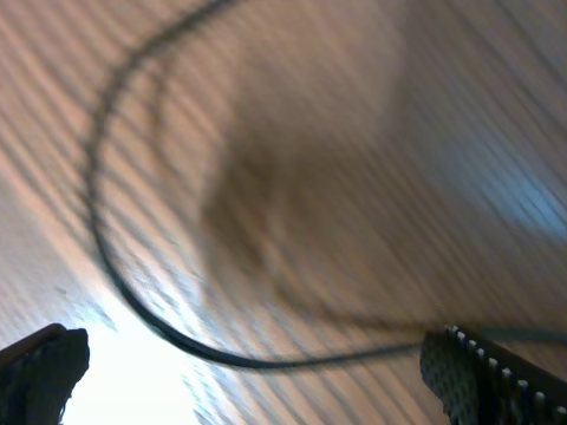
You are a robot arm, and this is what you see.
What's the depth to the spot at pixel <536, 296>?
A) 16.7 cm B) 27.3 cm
A
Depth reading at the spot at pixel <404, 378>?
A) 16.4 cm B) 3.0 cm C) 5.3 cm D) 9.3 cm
A
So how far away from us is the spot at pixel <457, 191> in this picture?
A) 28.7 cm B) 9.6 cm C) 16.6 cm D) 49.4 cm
C
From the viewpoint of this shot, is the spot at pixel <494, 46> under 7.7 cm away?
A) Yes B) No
B
